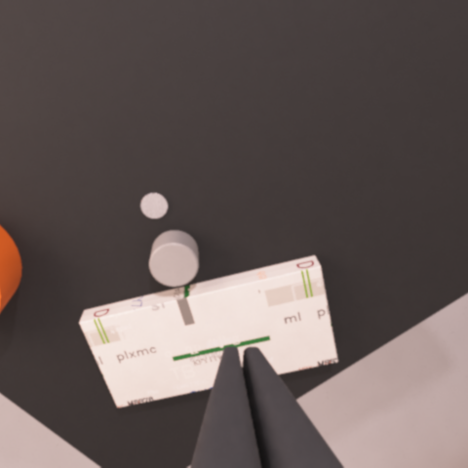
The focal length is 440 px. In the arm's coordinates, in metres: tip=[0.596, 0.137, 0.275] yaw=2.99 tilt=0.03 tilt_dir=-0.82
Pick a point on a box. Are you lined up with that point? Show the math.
Box: pixel (207, 322)
Spot straight below the gripper: (204, 115)
Gap right in the picture ~ 0.007 m
Gap up in the picture ~ -0.176 m
Picture right, in the arm's axes = (cos(yaw), sin(yaw)) = (cos(2.99), sin(2.99)) = (-0.989, 0.151)
Picture up, in the arm's axes = (-sin(yaw), cos(yaw)) = (-0.151, -0.989)
Move = gap right * picture right + gap up * picture up = 0.007 * (-0.989, 0.151) + (-0.176) * (-0.151, -0.989) = (0.020, 0.175) m
Goal = tip + move = (0.596, 0.137) + (0.020, 0.175) = (0.616, 0.312) m
Distance to move = sqrt(0.020**2 + 0.175**2) = 0.176 m
Lined up (within 0.02 m)? 0.176 >= 0.02, so no
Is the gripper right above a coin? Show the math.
Coin: pixel (154, 205)
Spot straight below the gripper: (204, 115)
Gap right in the picture ~ -0.039 m
Gap up in the picture ~ -0.074 m
Picture right, in the arm's axes = (cos(yaw), sin(yaw)) = (cos(2.99), sin(2.99)) = (-0.989, 0.151)
Picture up, in the arm's axes = (-sin(yaw), cos(yaw)) = (-0.151, -0.989)
Move = gap right * picture right + gap up * picture up = -0.039 * (-0.989, 0.151) + (-0.074) * (-0.151, -0.989) = (0.050, 0.067) m
Goal = tip + move = (0.596, 0.137) + (0.050, 0.067) = (0.646, 0.204) m
Distance to move = sqrt(0.050**2 + 0.067**2) = 0.084 m
Lined up (within 0.02 m)? 0.084 >= 0.02, so no
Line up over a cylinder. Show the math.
Cylinder: pixel (174, 258)
Spot straight below the gripper: (204, 115)
Gap right in the picture ~ -0.022 m
Gap up in the picture ~ -0.111 m
Picture right, in the arm's axes = (cos(yaw), sin(yaw)) = (cos(2.99), sin(2.99)) = (-0.989, 0.151)
Picture up, in the arm's axes = (-sin(yaw), cos(yaw)) = (-0.151, -0.989)
Move = gap right * picture right + gap up * picture up = -0.022 * (-0.989, 0.151) + (-0.111) * (-0.151, -0.989) = (0.039, 0.106) m
Goal = tip + move = (0.596, 0.137) + (0.039, 0.106) = (0.635, 0.243) m
Distance to move = sqrt(0.039**2 + 0.106**2) = 0.113 m
Lined up to begin with (within 0.02 m)? 0.113 >= 0.02, so no
